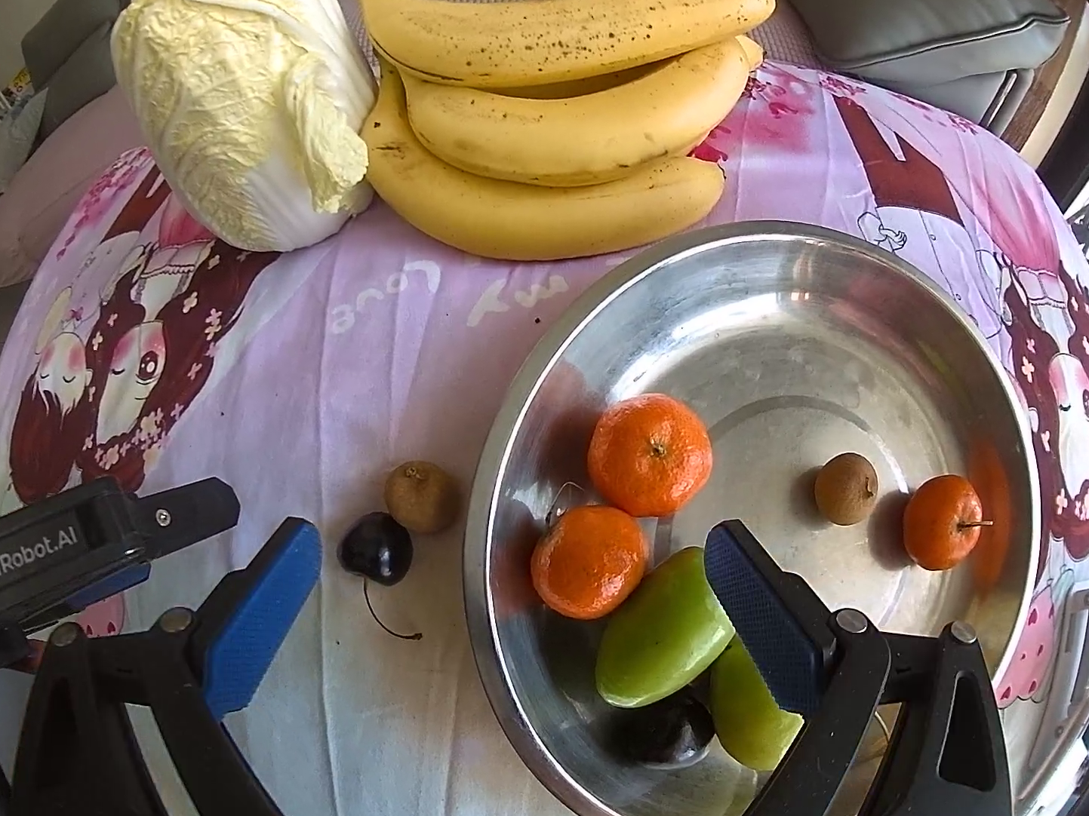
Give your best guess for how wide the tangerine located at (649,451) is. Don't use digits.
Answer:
four centimetres
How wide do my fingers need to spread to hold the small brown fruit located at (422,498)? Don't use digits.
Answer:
three centimetres
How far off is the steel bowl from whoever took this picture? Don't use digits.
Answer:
sixteen centimetres
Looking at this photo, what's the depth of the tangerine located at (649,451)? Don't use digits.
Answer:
thirteen centimetres
